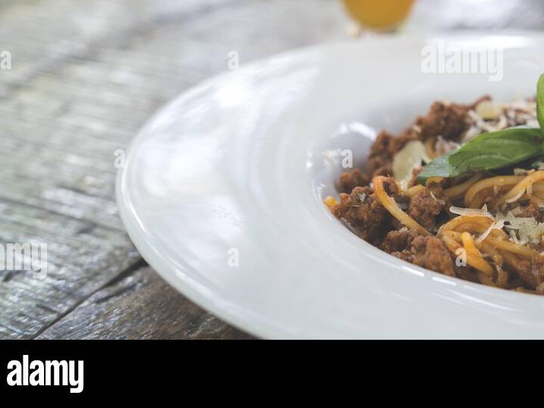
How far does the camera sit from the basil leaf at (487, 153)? 49 centimetres
